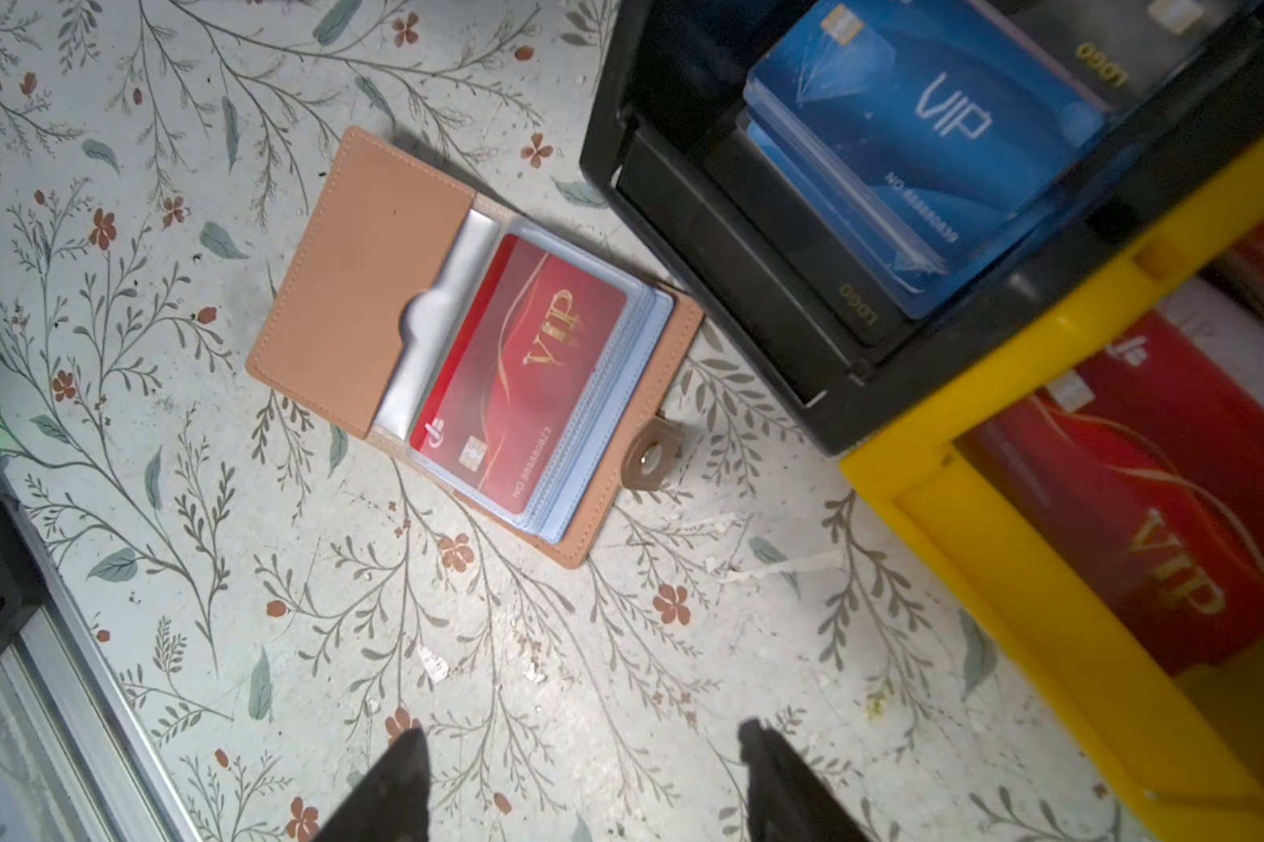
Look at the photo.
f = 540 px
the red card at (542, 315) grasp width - 5 cm
